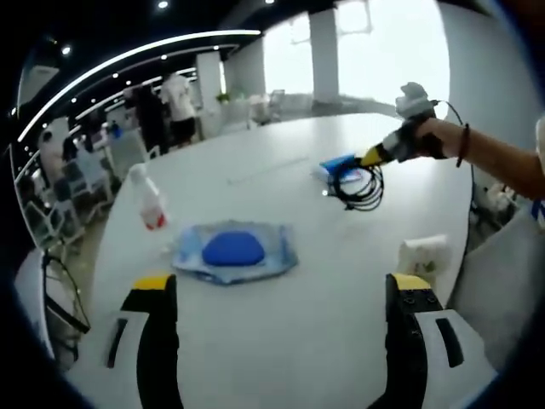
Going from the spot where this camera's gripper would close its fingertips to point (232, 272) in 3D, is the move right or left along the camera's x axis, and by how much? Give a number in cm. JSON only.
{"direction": "left", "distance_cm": 7.2}

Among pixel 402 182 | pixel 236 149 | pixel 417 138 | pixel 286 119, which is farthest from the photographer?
pixel 286 119

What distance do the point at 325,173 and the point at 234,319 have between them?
0.39 m

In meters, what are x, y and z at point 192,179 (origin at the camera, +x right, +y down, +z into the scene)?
(-0.293, -0.070, 0.554)

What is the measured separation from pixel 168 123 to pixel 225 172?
7.325ft

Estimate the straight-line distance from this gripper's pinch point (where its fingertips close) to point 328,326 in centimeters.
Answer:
14.4

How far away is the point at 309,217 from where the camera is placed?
367 millimetres

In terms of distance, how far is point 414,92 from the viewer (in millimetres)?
203

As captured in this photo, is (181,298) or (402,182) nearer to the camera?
(181,298)

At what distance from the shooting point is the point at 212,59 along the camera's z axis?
3992 mm

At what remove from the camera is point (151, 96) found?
1.69 m

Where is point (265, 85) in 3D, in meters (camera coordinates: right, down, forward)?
(-0.360, -2.913, 3.936)

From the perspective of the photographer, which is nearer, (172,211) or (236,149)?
(172,211)

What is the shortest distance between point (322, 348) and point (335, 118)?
1496 millimetres

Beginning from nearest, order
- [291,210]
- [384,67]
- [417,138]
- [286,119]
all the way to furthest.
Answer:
1. [417,138]
2. [291,210]
3. [384,67]
4. [286,119]

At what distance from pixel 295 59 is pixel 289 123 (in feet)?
9.30

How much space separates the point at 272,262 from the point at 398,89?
250.7 cm

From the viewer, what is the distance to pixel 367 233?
1.028 feet

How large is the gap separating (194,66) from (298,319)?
21.721ft

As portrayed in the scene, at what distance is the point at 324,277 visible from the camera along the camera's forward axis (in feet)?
0.82

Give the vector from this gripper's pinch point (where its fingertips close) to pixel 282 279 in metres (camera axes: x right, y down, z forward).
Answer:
(0.007, 0.069, 0.129)

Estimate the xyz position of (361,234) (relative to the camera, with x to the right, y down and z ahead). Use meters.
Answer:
(0.156, 0.065, 0.314)

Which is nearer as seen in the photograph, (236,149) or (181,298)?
(181,298)

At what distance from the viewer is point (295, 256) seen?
261 mm

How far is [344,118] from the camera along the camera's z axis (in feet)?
4.32

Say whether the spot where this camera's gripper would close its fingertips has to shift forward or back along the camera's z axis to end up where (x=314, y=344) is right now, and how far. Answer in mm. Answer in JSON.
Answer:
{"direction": "forward", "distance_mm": 42}

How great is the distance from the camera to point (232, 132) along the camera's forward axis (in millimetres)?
2118
